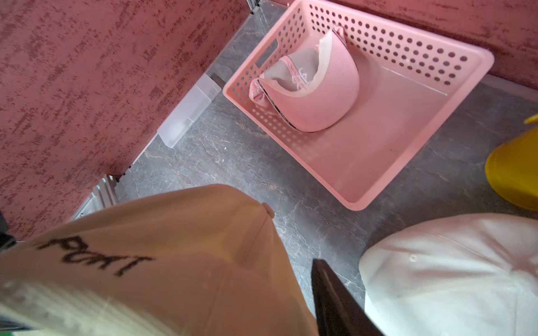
1. The pink cap at [314, 87]: still ahead of the fingertips after they advance 20cm in the direction they face?
Yes.
2. Give me the side offset to the pink cap at [314, 87], measured from the fingertips. [cm] Leave out the unit. Use signs: + is right.
+9.6
3. In the wrist cam view, is the pink cap at [314, 87] up or down from where the gripper points, and by how much (cm)? Leave out the unit. Count down as positive.
-4.7
